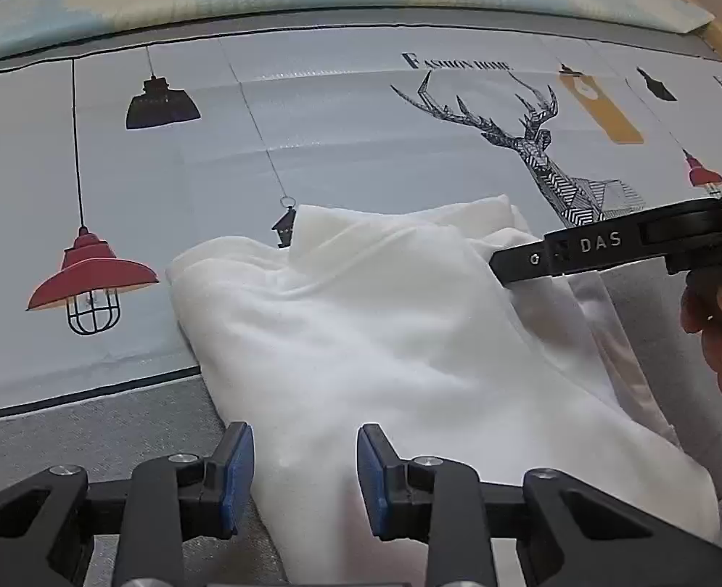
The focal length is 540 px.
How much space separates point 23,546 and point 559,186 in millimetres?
449

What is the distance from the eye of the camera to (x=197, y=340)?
261mm

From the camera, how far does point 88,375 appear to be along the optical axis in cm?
26.0

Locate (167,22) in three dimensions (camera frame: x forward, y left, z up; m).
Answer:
(0.448, 0.180, 0.262)

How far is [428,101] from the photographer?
0.454 meters

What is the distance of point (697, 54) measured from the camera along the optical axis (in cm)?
75.7

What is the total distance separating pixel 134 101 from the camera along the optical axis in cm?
38.0

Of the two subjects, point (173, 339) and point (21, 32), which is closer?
point (173, 339)

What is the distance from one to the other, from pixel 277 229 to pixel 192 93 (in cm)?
15.5

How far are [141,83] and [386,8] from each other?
0.293 m

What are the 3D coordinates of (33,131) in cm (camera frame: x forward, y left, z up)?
(34.2, 24.6, 12.6)

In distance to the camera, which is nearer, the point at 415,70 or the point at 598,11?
the point at 415,70

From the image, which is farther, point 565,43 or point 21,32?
point 565,43

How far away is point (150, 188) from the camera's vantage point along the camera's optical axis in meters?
0.337

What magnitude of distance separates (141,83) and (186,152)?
0.098 meters

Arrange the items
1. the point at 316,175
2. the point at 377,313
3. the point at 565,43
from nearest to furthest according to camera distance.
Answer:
the point at 377,313 < the point at 316,175 < the point at 565,43

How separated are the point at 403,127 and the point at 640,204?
234 millimetres

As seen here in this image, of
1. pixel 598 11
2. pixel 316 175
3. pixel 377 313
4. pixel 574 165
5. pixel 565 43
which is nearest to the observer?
pixel 377 313

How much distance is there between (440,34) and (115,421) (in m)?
0.495

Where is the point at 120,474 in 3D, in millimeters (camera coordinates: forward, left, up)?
(237, 117, -89)

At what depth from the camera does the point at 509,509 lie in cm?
9.7

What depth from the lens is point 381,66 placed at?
0.471 meters

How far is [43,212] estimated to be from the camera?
0.307 meters
